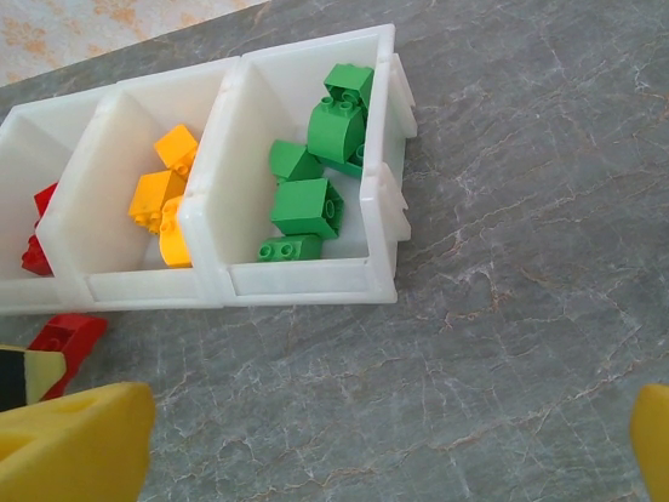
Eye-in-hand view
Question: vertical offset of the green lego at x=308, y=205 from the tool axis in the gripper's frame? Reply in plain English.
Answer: You'd move 5.3 centimeters down.

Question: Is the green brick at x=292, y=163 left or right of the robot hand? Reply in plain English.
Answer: Left, I think.

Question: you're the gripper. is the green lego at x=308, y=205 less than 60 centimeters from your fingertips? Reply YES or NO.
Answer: YES

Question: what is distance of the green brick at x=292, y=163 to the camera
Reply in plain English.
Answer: Roughly 34.5 centimeters from the viewpoint.

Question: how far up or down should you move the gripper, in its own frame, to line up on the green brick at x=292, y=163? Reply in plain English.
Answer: It's 3.5 centimeters down in the gripper's frame.

